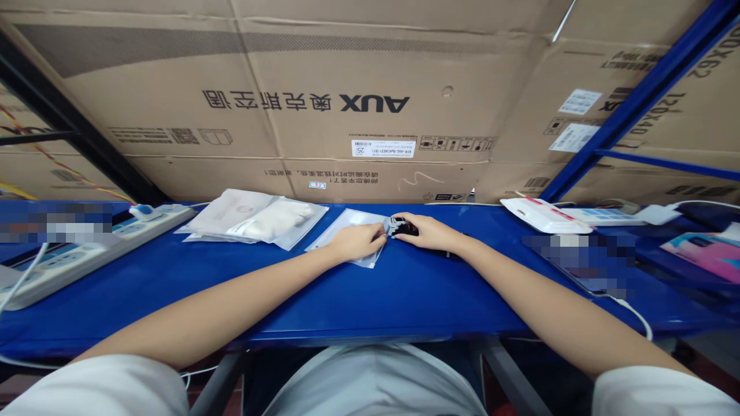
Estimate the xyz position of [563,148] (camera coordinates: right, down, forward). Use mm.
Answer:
(472, -199, 467)

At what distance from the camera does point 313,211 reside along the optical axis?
479mm

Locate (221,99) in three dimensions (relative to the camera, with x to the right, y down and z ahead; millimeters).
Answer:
(-294, -272, 354)

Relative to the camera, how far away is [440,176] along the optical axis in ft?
1.621

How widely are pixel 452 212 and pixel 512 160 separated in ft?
0.797

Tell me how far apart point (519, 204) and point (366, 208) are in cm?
43.2

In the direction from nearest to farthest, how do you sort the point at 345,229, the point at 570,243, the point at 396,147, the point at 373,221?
the point at 345,229, the point at 396,147, the point at 373,221, the point at 570,243

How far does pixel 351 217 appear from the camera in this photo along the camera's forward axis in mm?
481

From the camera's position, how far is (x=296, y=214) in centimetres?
44.4

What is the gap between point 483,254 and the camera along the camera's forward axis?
0.986ft

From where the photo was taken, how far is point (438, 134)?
1.328 feet

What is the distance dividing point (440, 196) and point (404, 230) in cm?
23.6

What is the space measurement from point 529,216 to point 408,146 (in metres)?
0.383

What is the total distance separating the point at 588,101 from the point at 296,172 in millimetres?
676

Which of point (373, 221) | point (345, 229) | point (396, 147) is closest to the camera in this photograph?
point (345, 229)

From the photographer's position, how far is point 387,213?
1.959 ft

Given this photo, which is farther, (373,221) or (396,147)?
(373,221)

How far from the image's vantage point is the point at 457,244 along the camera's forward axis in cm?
32.1

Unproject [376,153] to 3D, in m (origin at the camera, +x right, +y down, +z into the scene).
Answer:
(0.000, -0.169, 0.437)

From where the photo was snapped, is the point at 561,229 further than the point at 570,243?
No

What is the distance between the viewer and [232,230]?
36.5 cm

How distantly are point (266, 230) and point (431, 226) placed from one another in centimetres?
32.7

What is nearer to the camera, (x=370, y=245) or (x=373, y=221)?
(x=370, y=245)
